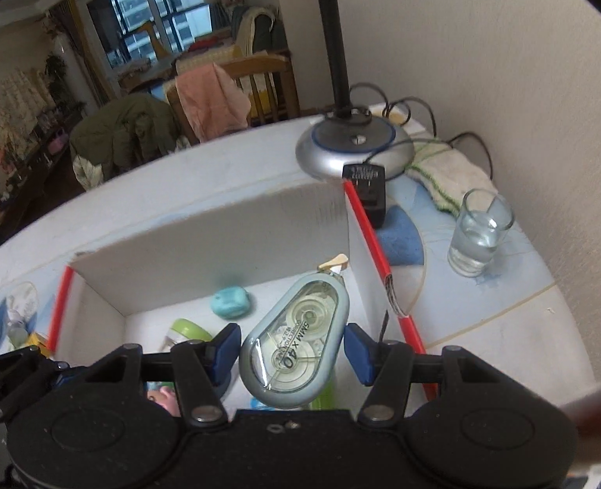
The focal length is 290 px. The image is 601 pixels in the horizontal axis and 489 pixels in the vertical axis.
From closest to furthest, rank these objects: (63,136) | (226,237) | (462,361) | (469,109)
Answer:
(462,361), (226,237), (469,109), (63,136)

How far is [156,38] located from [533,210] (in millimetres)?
4866

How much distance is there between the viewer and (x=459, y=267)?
0.27 metres

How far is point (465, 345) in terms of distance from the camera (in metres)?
0.23

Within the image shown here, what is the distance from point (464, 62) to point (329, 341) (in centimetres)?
48.7

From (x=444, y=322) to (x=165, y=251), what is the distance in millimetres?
265

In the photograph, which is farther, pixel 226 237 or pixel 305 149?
pixel 305 149

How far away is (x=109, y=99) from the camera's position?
352.7 centimetres

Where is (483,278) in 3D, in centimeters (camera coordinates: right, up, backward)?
(19.3, -3.3, -26.4)

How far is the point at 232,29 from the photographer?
9.481 ft

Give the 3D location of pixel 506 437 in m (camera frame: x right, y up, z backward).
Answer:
(0.042, -0.038, -0.038)

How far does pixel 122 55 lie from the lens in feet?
10.71

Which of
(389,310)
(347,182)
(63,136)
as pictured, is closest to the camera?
(389,310)

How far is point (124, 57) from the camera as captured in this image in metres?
3.31

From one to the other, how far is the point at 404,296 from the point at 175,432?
0.840 ft

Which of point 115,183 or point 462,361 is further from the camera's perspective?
point 115,183

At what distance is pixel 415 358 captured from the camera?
87 mm

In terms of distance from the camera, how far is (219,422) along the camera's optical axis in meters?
0.05

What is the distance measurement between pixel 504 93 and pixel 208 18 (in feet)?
15.39

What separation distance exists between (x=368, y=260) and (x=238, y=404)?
163 millimetres

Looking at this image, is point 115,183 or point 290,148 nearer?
point 290,148

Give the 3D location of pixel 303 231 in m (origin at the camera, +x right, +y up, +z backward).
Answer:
(0.002, 0.012, -0.260)

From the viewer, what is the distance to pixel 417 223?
32.3 cm
